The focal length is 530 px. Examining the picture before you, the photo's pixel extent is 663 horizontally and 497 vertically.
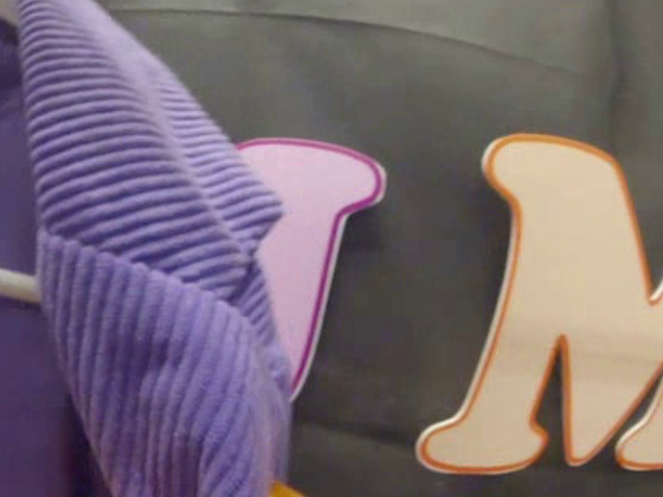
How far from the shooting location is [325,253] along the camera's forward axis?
1.308 feet

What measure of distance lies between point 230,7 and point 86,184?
40.8 cm

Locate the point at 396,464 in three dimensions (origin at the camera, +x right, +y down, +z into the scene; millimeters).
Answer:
(62, 198, 390)

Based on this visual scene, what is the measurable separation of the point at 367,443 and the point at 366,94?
320 mm

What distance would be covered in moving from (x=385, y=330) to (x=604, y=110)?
293mm

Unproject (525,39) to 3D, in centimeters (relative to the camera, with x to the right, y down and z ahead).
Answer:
(18.7, -21.0, 41.1)

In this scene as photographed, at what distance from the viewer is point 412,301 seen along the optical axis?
15.53 inches

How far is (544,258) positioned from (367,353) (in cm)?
16.0

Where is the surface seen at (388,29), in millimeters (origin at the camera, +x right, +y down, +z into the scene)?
(59, -213, 412)

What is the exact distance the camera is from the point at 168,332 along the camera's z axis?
97 mm

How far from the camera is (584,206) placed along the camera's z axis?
36.9cm

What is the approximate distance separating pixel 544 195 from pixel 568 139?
2.92 inches

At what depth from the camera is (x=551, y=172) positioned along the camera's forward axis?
36.7 cm

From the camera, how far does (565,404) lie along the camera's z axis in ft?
1.228

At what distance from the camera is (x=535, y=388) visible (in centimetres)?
37.1

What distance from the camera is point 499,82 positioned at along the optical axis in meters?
0.401

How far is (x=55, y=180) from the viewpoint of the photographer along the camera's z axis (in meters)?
0.094

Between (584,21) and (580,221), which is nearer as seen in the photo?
(580,221)

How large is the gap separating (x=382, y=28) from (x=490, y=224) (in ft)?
0.682
